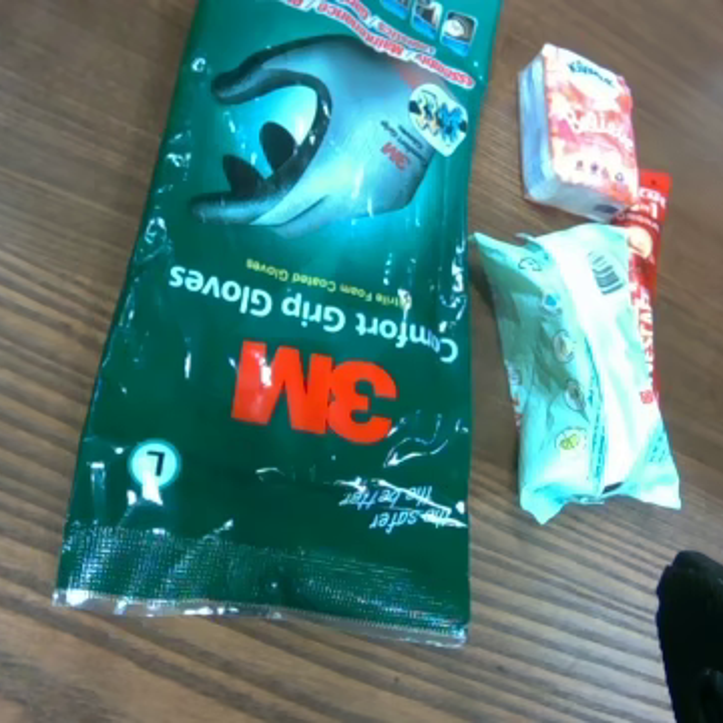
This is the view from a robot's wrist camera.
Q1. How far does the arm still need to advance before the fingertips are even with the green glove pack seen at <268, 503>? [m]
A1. 0.102 metres.

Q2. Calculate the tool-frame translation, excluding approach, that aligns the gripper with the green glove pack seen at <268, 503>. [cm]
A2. Left by 1.7 centimetres and down by 6.4 centimetres.

